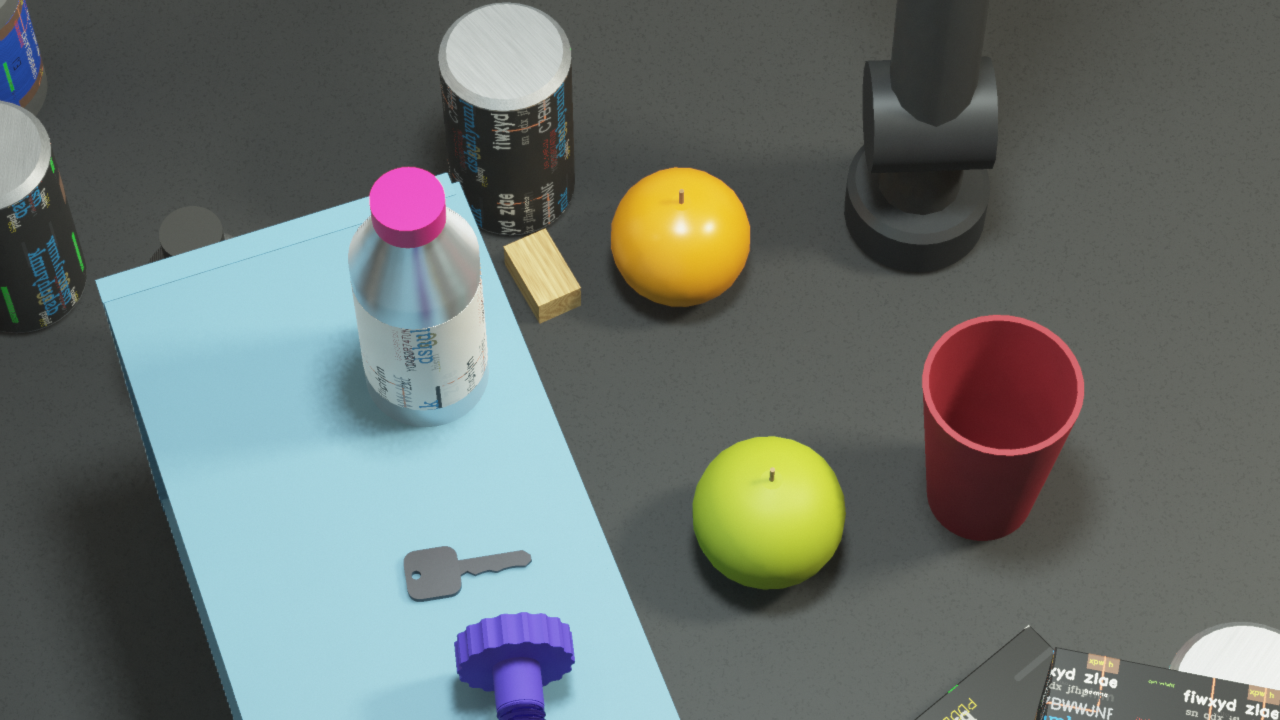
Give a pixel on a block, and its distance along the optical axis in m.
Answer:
[542, 276], 1.560 m

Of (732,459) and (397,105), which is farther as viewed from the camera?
(397,105)

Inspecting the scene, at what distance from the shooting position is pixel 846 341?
1.562m

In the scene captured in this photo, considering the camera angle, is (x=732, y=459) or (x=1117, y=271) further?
(x=1117, y=271)

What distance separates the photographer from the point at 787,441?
1466mm

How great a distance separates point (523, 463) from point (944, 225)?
0.349 metres

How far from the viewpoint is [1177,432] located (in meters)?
1.536

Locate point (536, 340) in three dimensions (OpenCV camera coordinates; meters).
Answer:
(-0.053, -0.010, 1.562)

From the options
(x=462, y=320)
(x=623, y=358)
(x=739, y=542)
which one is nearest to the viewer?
(x=462, y=320)

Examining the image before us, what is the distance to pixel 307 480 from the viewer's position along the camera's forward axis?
4.244 ft

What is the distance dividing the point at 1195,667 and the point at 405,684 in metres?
0.359

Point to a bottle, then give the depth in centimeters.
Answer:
(418, 302), 122.1 centimeters

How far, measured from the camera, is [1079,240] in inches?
62.72

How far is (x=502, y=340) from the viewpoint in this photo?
132.9 centimetres

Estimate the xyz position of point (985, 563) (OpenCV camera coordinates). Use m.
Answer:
(0.171, 0.101, 1.498)

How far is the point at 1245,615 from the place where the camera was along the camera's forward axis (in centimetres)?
148.4

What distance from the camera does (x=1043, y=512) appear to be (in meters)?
1.513

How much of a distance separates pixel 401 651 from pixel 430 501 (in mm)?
70

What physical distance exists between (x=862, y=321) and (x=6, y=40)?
465 mm
